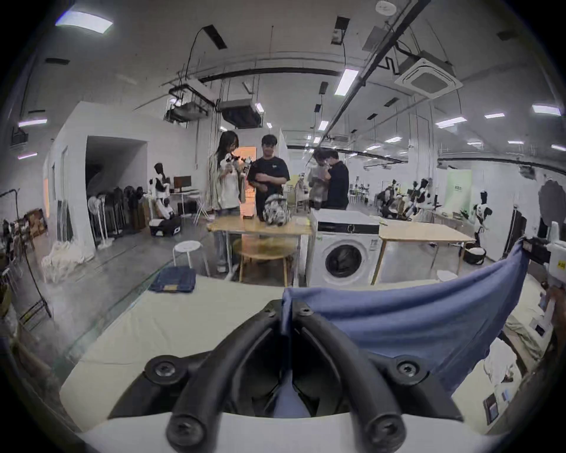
Query: Give the range difference of the spot at 152,143 relative to the spot at 268,219.
Result: Around 1.77 m, I think.
Query: Work out how far the spot at 155,262 is from the camera's viewpoint.
Result: About 2.13 m.
Query: How far into the scene is the spot at 335,271, counting from the camera?
Result: It's roughly 1.50 m from the lens.
Query: Depth estimate for the spot at 261,281, please.
Result: Looks like 1.93 m.
